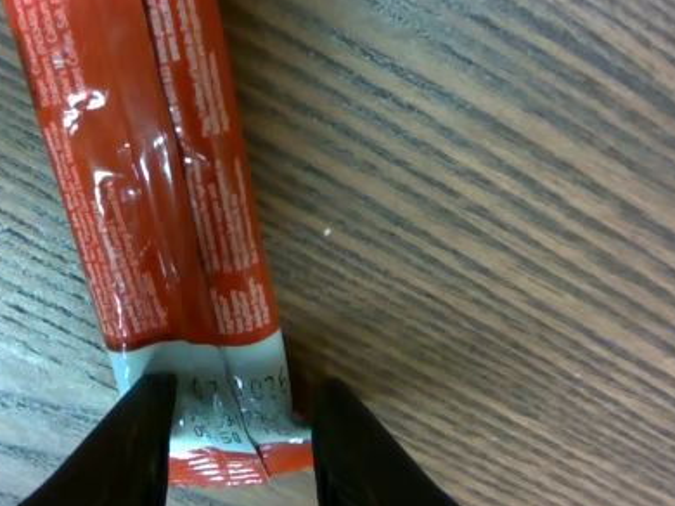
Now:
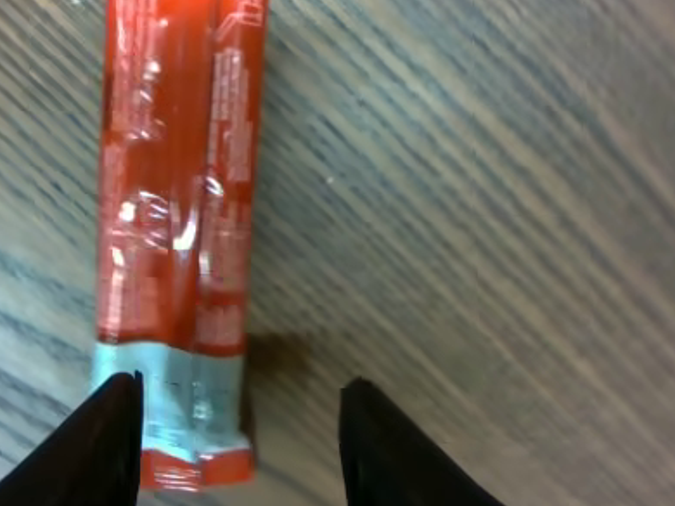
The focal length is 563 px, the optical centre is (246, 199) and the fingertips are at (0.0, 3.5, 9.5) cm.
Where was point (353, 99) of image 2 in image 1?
[335, 131]
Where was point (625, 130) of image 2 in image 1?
out of view
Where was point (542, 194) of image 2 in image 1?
[594, 188]
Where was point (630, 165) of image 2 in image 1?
out of view
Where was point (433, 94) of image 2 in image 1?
[434, 101]
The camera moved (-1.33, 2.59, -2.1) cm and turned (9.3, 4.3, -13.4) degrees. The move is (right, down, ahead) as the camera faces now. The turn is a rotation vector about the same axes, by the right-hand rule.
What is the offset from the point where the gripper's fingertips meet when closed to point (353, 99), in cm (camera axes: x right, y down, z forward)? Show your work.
In image 1: (335, 131)
Lens distortion: small
Without the rotation = (335, 131) rotated by (-9.3, -4.3, 13.4) degrees = (295, 239)
Parallax in y = 239 - 99 = 140 px
Pixels from centre = 239 - 199 = 40 px
Depth = (focal length * move down - pixels from centre * move ahead) / parallax = (563 * 2.59 - 40 * (-2.1)) / 140 = (1458.17 - (-84)) / 140 = 1542.17 / 140 = 11.0 cm
Right of the camera = (x - centre x) * depth / focal length = (353 - 246) * 11.0 / 563 = 2.1 cm
Down from the camera = (y - centre y) * depth / focal length = (99 - 199) * 11.0 / 563 = -2.0 cm
Offset = (right, down, depth) - fingertips = (2.1, -2.0, 11.0) - (0.0, 3.5, 9.5) = (2.1, -5.5, 1.5) cm
Between the fingers? no
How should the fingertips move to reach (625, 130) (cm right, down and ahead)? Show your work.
In image 1: out of view, so can't triangulate
Estimated depth ~ 11.1 cm
Right of the camera = (x - centre x) * depth / focal length = (625 - 246) * 11.1 / 563 = 7.5 cm
Down from the camera = (y - centre y) * depth / focal length = (130 - 199) * 11.1 / 563 = -1.4 cm
Offset = (right, down, depth) - fingertips = (7.5, -1.4, 11.1) - (0.0, 3.5, 9.5) = (7.5, -4.9, 1.6) cm
Between the fingers? no
